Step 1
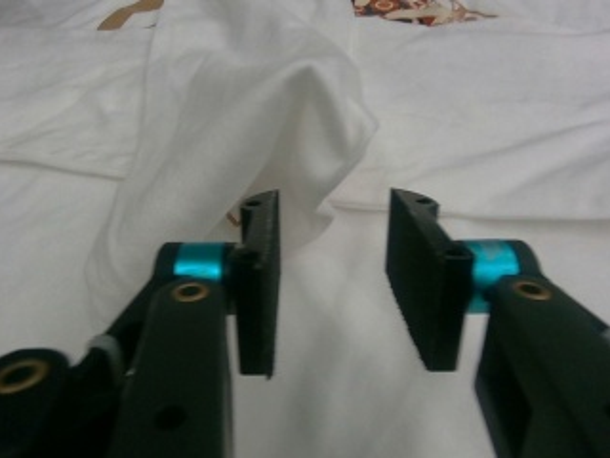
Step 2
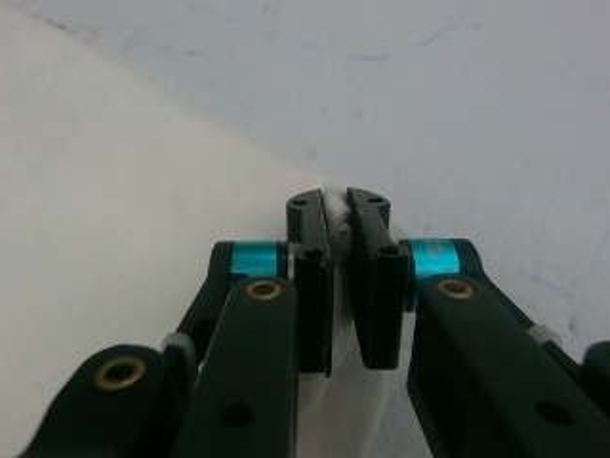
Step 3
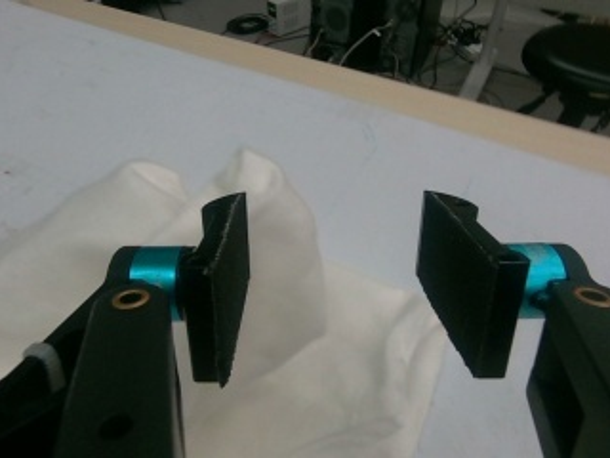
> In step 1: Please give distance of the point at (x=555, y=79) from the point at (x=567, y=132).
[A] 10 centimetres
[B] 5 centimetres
B
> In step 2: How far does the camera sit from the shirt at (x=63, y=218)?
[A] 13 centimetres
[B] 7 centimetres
A
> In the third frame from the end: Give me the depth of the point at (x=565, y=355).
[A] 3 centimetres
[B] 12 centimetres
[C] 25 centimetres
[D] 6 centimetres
D
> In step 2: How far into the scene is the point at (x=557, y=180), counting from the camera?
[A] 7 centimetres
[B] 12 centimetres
B
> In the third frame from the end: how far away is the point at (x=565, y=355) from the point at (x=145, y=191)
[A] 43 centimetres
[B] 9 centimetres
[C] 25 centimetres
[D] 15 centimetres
D
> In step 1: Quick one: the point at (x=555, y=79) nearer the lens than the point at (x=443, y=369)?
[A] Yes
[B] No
B
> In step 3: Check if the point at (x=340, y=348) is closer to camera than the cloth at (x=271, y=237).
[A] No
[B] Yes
B
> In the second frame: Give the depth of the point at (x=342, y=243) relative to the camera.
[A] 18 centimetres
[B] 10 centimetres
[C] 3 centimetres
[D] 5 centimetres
B
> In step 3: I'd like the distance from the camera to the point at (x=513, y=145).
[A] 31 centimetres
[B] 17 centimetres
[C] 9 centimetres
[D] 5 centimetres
A
